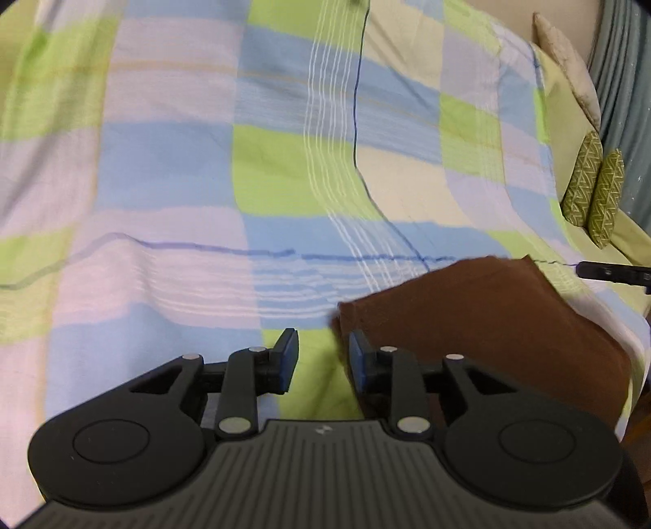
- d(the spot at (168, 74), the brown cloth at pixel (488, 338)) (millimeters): 422
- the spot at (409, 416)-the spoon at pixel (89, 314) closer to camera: not in the image
